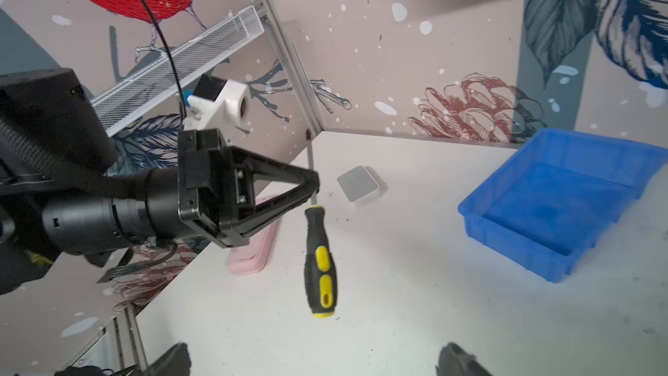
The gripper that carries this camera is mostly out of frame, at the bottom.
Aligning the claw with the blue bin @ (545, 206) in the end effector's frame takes 0.334 metres to the right and 0.072 metres down.
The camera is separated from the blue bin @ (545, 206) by 0.371 metres.
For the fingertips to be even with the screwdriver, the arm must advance 0.092 metres.
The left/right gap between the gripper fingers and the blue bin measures 0.334 metres to the right.
